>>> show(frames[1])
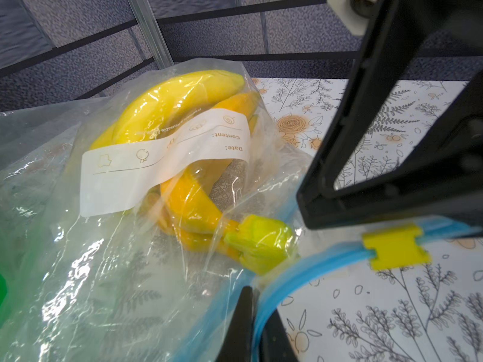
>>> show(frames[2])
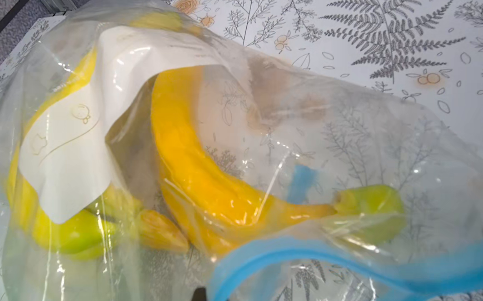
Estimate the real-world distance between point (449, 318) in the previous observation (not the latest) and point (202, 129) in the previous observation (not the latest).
About 0.197 meters

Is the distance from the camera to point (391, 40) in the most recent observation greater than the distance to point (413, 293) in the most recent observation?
Yes

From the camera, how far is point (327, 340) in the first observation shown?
About 0.124 meters

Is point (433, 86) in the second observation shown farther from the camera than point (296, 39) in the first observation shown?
No

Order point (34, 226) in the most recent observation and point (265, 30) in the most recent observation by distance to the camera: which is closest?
Point (34, 226) in the most recent observation

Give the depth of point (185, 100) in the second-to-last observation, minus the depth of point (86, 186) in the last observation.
0.046 meters

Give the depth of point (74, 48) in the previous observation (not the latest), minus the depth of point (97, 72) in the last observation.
0.294 meters

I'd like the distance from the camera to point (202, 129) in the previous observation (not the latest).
About 0.159 meters

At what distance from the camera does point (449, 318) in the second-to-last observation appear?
About 0.116 meters

